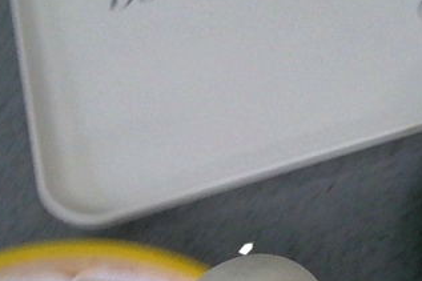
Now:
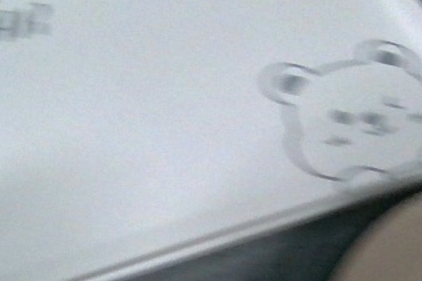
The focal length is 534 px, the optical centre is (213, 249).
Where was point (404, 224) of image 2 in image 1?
out of view
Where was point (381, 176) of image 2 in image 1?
out of view
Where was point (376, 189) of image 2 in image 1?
out of view
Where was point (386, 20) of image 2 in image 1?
out of view
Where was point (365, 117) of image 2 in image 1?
out of view
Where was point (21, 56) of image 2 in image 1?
out of view
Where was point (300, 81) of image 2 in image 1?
out of view
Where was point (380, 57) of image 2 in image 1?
out of view
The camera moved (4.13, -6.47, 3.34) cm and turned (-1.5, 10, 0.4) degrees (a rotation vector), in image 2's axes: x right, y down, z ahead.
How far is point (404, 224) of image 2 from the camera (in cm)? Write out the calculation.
In image 1: out of view, so can't triangulate
Depth ≈ 22.6 cm
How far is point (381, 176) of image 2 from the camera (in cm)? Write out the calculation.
In image 1: out of view, so can't triangulate
Depth ≈ 28.9 cm
